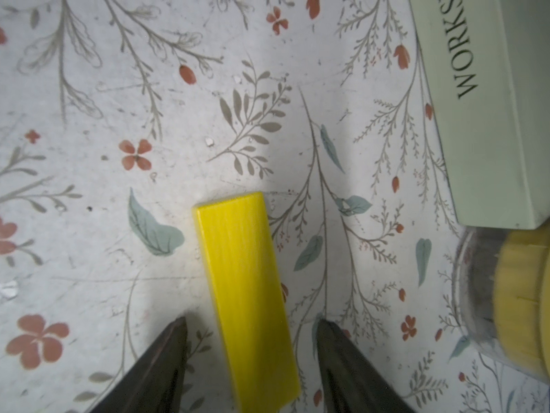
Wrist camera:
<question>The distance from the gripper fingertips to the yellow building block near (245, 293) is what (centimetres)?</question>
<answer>1.9 cm</answer>
